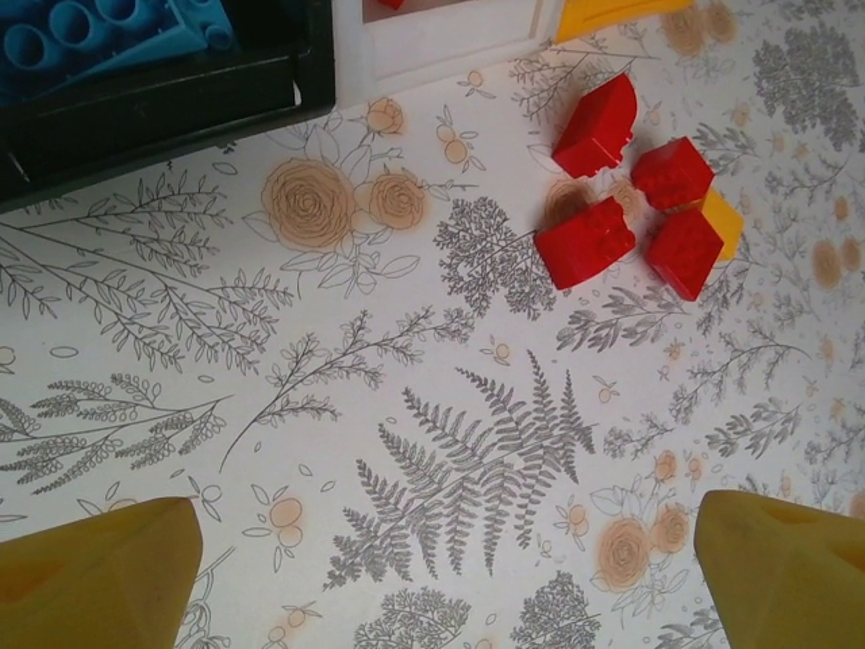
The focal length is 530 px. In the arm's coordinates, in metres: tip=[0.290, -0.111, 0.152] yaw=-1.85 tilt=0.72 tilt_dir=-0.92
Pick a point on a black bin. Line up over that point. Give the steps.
Black bin: pixel (162, 102)
Where the gripper would land: (288, 443)
Gap right in the picture ≈ -0.050 m
Gap up in the picture ≈ 0.114 m
Picture right, in the arm's axes = (cos(yaw), sin(yaw)) = (cos(-1.85), sin(-1.85)) = (-0.276, -0.961)
Picture up, in the arm's axes = (-sin(yaw), cos(yaw)) = (0.961, -0.276)
Move = gap right × picture right + gap up × picture up = -0.050 × (-0.276, -0.961) + 0.114 × (0.961, -0.276) = (0.123, 0.017) m
Target = tip + move = (0.290, -0.111) + (0.123, 0.017) = (0.413, -0.094) m
Length of the move = √(0.123² + 0.017²) = 0.124 m
Lined up before moving (within 0.02 m)? 0.124 ≥ 0.02, so no
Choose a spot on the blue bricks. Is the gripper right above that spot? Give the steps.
Blue bricks: pixel (95, 34)
Where the gripper would land: (288, 443)
Gap right in the picture ≈ -0.070 m
Gap up in the picture ≈ 0.135 m
Picture right, in the arm's axes = (cos(yaw), sin(yaw)) = (cos(-1.85), sin(-1.85)) = (-0.276, -0.961)
Picture up, in the arm's axes = (-sin(yaw), cos(yaw)) = (0.961, -0.276)
Move = gap right × picture right + gap up × picture up = -0.070 × (-0.276, -0.961) + 0.135 × (0.961, -0.276) = (0.149, 0.030) m
Target = tip + move = (0.290, -0.111) + (0.149, 0.030) = (0.439, -0.081) m
Length of the move = √(0.149² + 0.030²) = 0.152 m
Lined up (within 0.02 m)? 0.152 ≥ 0.02, so no
